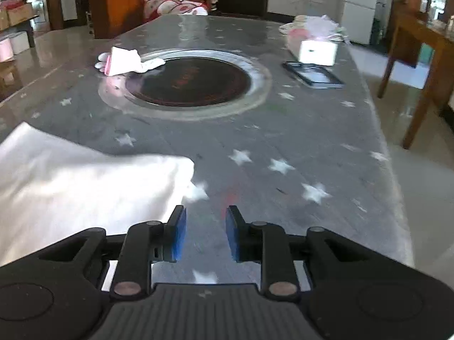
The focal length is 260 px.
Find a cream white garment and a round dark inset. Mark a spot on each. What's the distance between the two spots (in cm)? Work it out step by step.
Cream white garment: pixel (42, 187), depth: about 24.8 cm
Round dark inset: pixel (188, 82), depth: about 46.7 cm
Offset across the image: about 22.0 cm
Depth offset = 46.7 - 24.8 = 21.9 cm
Total distance = sqrt(offset across the image^2 + depth offset^2) = sqrt(22.0^2 + 21.9^2) = 31.0 cm
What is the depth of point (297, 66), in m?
0.520
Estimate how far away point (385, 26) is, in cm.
303.0
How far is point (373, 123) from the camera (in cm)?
36.3
